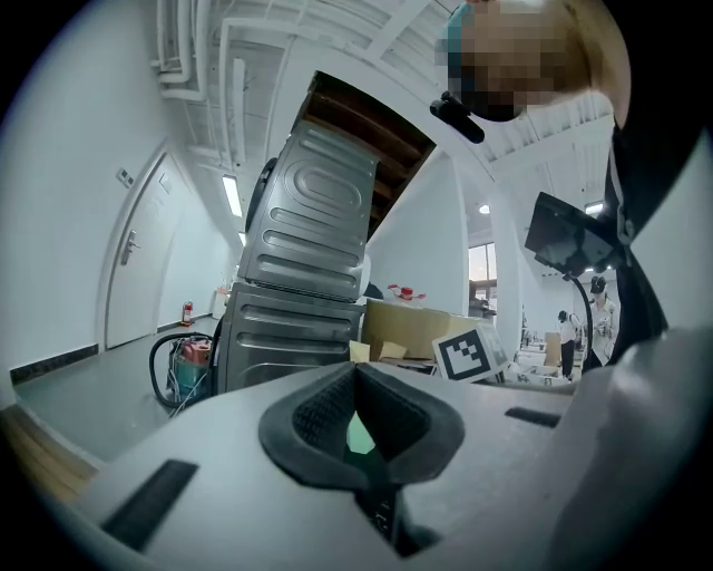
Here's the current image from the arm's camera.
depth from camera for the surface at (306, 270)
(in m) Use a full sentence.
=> The surface at (306, 270) lies at roughly 0.61 m from the camera.
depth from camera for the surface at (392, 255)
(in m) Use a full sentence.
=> The distance from the camera to the surface at (392, 255) is 1.84 m.
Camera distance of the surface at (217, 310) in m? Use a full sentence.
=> The surface at (217, 310) has a depth from the camera of 3.46 m.
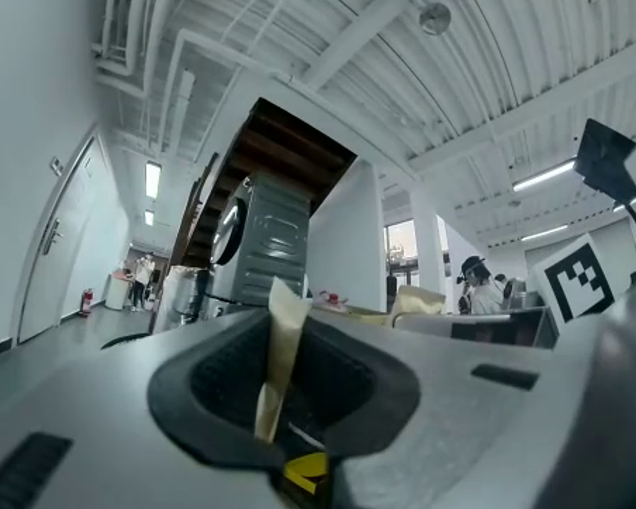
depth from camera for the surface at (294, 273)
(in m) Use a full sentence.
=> The surface at (294, 273) lies at roughly 1.36 m from the camera.
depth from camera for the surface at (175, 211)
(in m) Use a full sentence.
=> The distance from the camera to the surface at (175, 211) is 3.44 m.
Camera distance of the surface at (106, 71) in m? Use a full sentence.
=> The surface at (106, 71) has a depth from the camera of 0.72 m.
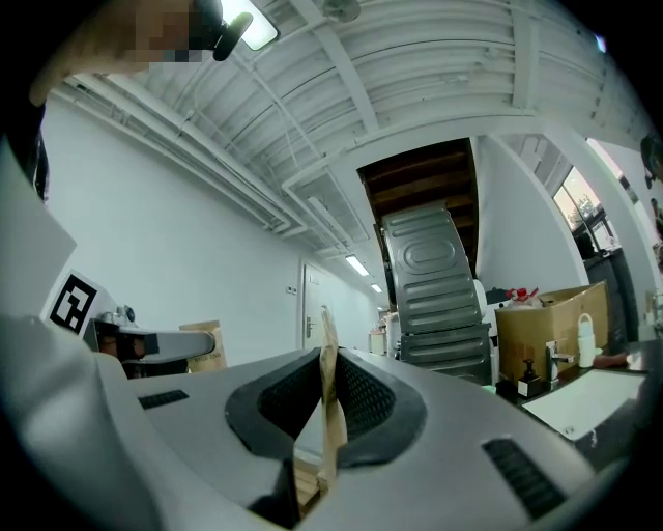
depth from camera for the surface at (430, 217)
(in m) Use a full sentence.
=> The surface at (430, 217) lies at roughly 0.93 m from the camera.
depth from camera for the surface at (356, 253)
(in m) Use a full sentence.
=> The distance from the camera to the surface at (356, 253) is 3.11 m.
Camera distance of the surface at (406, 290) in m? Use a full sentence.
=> The surface at (406, 290) has a depth from the camera of 0.88 m.
